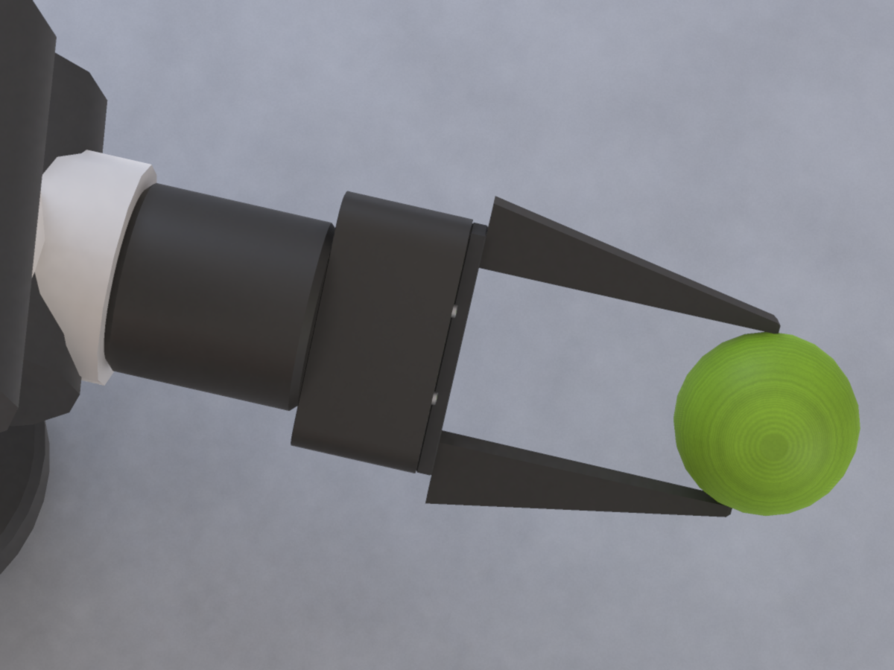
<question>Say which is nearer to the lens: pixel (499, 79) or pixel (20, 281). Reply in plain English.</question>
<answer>Pixel (20, 281) sits closer.</answer>
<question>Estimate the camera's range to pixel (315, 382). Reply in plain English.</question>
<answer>It's about 79.7 cm away.</answer>
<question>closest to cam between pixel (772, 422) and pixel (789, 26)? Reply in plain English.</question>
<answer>Pixel (772, 422) is in front.</answer>
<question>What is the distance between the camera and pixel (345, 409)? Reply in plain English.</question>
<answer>Its depth is about 79.8 cm.</answer>
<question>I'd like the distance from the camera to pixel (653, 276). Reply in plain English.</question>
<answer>Estimated at 78.9 cm.</answer>
